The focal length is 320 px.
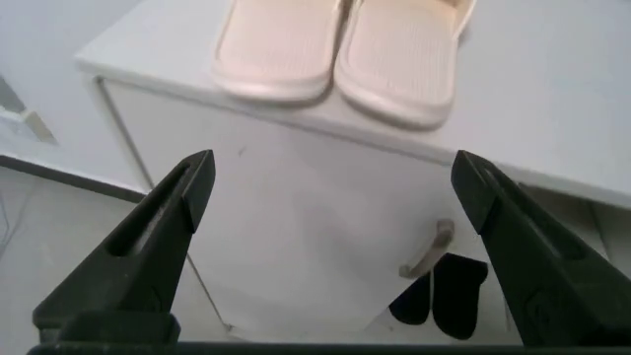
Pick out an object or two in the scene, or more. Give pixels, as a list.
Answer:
- cream slippers (395, 54)
- door (295, 217)
- white cabinet (552, 89)

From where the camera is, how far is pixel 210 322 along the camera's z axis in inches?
31.38
